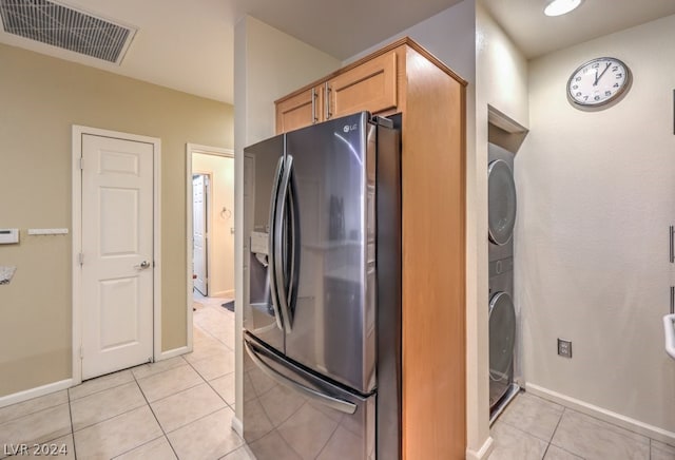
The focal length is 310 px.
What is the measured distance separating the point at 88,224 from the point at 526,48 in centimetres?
369

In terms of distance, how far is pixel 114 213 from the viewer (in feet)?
8.99

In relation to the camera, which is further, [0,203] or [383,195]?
[0,203]

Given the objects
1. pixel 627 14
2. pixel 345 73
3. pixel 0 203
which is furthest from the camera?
pixel 0 203

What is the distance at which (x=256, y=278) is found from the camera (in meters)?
1.65

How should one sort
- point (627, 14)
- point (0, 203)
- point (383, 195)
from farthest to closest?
point (0, 203), point (627, 14), point (383, 195)

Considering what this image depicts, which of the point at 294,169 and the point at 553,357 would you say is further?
the point at 553,357

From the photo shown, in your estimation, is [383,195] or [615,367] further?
[615,367]

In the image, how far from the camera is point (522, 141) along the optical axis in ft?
7.89

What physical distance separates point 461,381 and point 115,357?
2.90 m

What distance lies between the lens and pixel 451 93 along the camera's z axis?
1.59 m

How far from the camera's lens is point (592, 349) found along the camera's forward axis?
2.15 m

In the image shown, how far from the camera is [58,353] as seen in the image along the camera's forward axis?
247cm

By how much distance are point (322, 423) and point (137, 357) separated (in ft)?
7.88

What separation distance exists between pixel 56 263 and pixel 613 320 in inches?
163

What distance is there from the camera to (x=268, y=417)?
1645mm

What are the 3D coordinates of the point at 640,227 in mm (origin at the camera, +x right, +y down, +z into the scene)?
(1936, -17, 1963)

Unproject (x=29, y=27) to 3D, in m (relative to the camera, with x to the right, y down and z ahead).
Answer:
(-2.03, -1.33, 2.02)

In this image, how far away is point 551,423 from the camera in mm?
2072

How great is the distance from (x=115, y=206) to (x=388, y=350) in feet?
9.00

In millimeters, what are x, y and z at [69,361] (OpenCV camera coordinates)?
(-2191, 1072, 2510)

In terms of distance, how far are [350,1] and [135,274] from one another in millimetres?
2834

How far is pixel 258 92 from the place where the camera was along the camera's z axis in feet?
6.35
